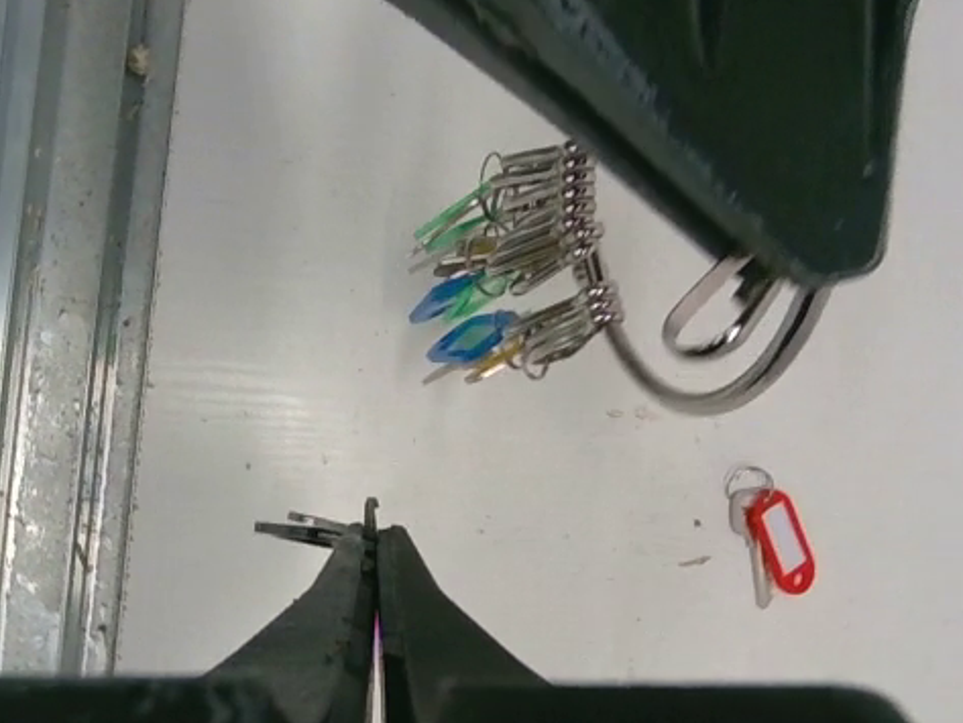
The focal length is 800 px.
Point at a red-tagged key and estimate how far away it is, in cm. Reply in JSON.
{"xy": [774, 522], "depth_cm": 34.3}
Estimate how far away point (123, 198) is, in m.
0.29
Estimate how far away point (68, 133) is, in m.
0.29
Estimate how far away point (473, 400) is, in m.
0.32
